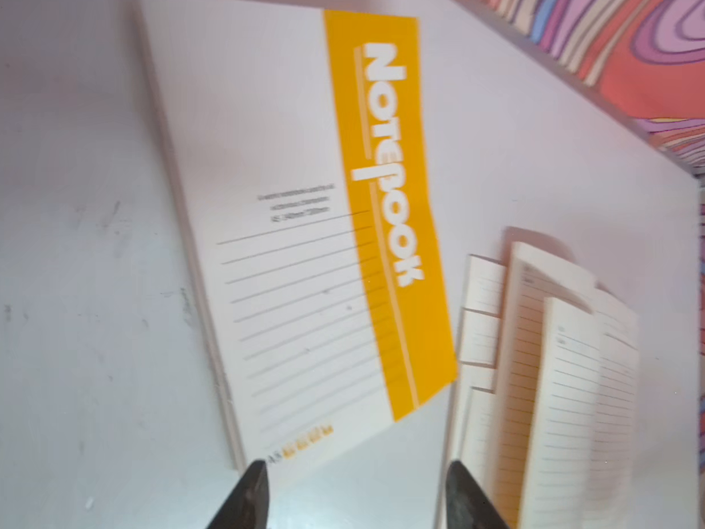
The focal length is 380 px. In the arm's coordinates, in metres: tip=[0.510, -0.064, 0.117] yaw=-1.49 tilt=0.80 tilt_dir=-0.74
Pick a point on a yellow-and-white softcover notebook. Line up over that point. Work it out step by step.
Yellow-and-white softcover notebook: pixel (289, 89)
Where the gripper would land: (221, 392)
Gap right in the picture ~ 0.030 m
Gap up in the picture ~ 0.139 m
Picture right, in the arm's axes = (cos(yaw), sin(yaw)) = (cos(-1.49), sin(-1.49)) = (0.081, -0.997)
Picture up, in the arm's axes = (-sin(yaw), cos(yaw)) = (0.997, 0.081)
Move = gap right * picture right + gap up * picture up = 0.030 * (0.081, -0.997) + 0.139 * (0.997, 0.081) = (0.141, -0.019) m
New position = tip + move = (0.510, -0.064) + (0.141, -0.019) = (0.651, -0.083) m
Distance to move = sqrt(0.141**2 + (-0.019)**2) = 0.142 m
Lined up to begin with (within 0.02 m)? 0.142 >= 0.02, so no
